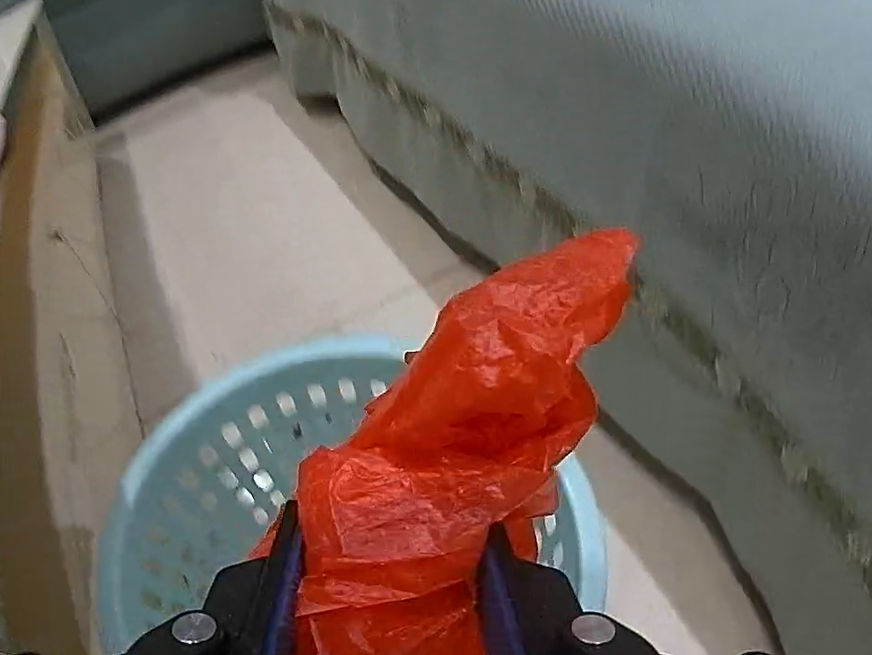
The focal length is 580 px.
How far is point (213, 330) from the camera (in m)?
0.718
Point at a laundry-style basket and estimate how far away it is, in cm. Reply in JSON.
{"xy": [204, 486], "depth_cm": 36.6}
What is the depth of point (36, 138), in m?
0.499
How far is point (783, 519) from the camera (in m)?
0.363
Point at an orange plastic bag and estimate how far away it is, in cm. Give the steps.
Location: (463, 444)
Opposite edges: (306, 458), (531, 518)
Apparent span = sqrt((531 - 306)^2 + (518 - 458)^2) = 233 px
Actual span ≈ 4.9 cm
Distance from the camera = focal length * actual span / apparent span = 580 * 4.9 / 233 = 12.2 cm
